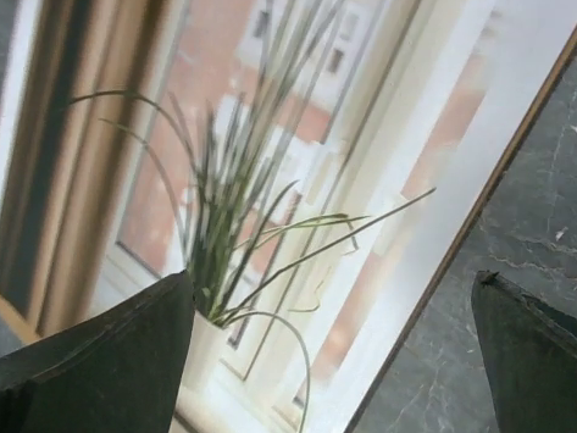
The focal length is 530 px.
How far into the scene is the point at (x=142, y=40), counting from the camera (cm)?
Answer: 28.3 cm.
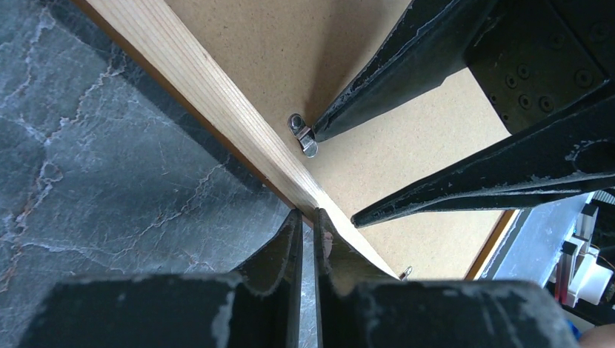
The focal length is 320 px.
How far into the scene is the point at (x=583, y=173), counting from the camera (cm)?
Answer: 7.8 cm.
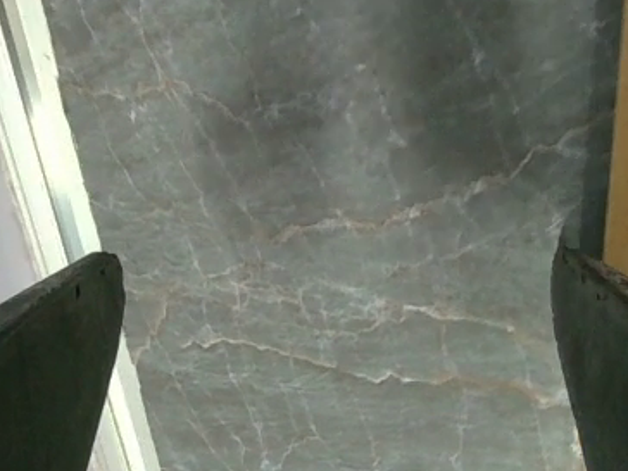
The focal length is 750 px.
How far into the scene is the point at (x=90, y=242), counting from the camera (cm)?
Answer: 20.6 cm.
